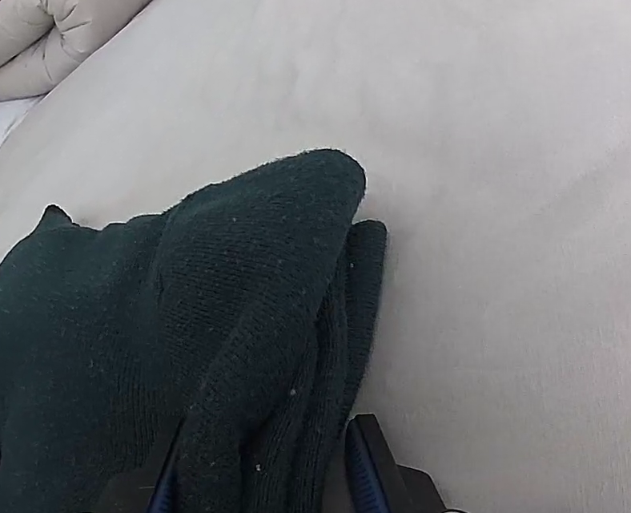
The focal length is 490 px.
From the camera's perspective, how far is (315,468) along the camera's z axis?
105 mm

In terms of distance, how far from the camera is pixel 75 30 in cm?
100.8

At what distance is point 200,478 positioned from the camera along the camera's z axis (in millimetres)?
91

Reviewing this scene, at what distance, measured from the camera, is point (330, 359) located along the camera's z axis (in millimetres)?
122

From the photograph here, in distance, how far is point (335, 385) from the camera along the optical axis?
11.9 cm

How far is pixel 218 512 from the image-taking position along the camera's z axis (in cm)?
8.9
